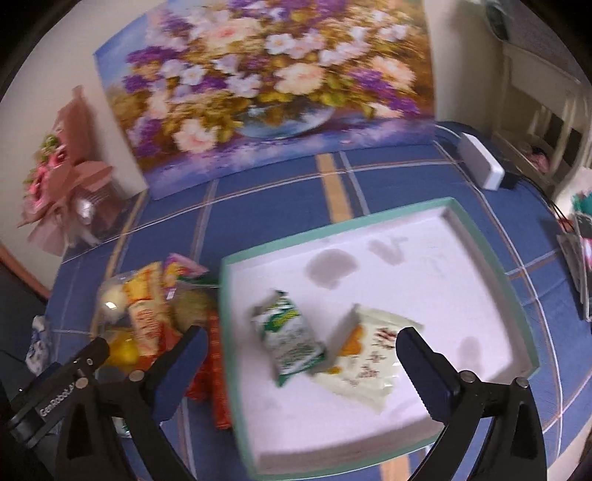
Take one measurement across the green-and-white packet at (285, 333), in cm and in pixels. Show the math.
Actual span ~ 4.5 cm
Opposite edges: (263, 347), (307, 321)
Span in pixels = sqrt((307 - 263)**2 + (347 - 321)**2) = 51 px
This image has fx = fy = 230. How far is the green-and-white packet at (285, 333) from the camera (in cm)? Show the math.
Distance from the camera = focal length * actual span / span in pixels = 230 * 4.5 / 51 = 20.3 cm
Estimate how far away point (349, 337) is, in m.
0.186
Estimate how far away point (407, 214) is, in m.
0.246
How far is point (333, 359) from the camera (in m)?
0.194
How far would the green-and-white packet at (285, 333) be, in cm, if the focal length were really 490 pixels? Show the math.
Distance from the camera = focal length * actual span / span in pixels = 490 * 4.5 / 51 = 43.2 cm
